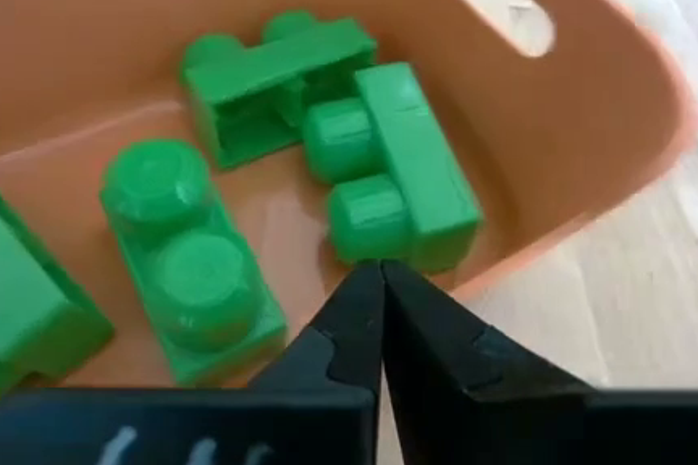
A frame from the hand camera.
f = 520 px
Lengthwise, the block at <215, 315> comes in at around 0.064 m.
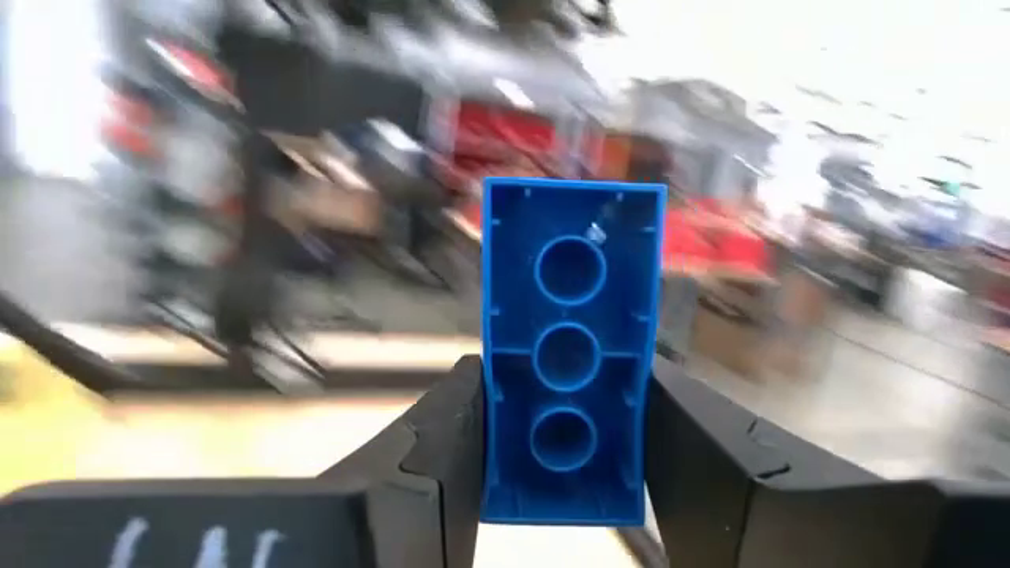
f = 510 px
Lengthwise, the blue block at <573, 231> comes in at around 0.062 m.
